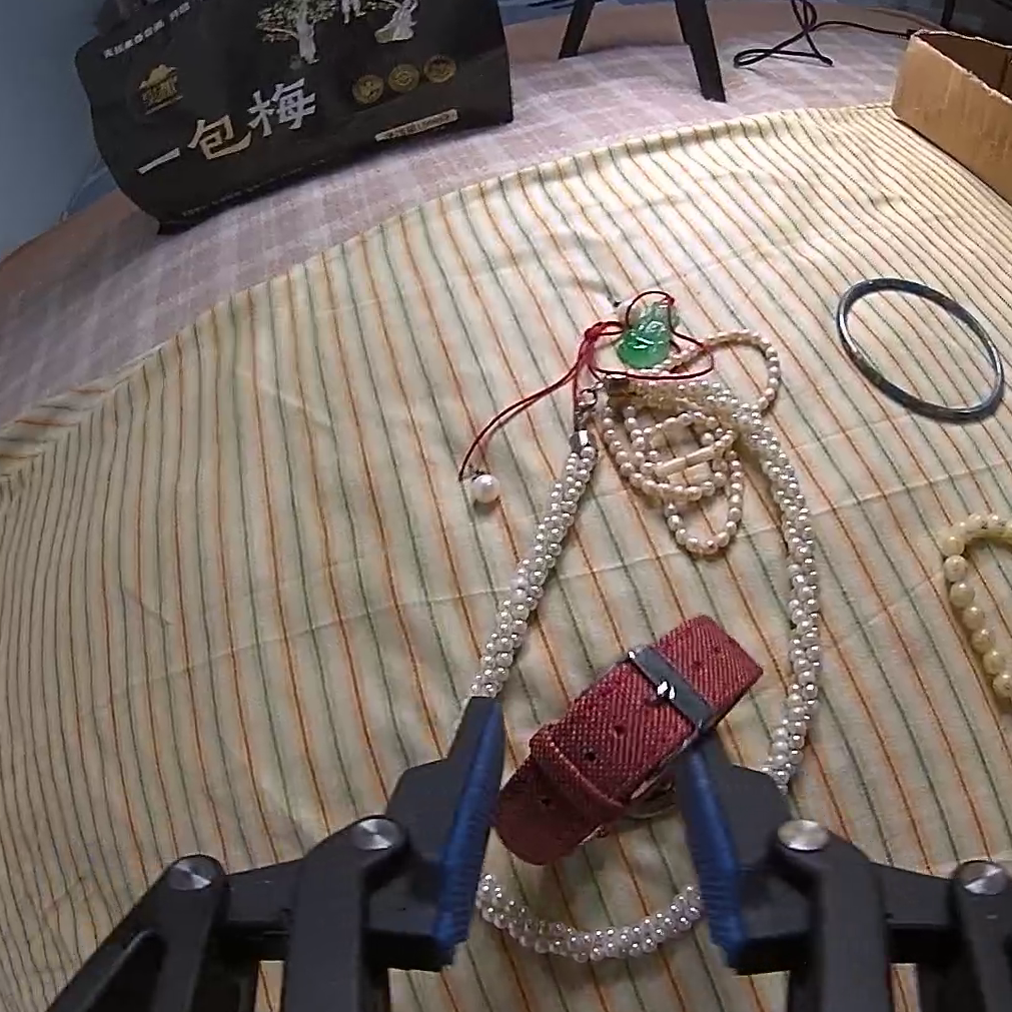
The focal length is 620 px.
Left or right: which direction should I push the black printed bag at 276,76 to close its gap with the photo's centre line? Right
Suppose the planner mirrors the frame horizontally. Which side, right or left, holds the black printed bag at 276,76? Right
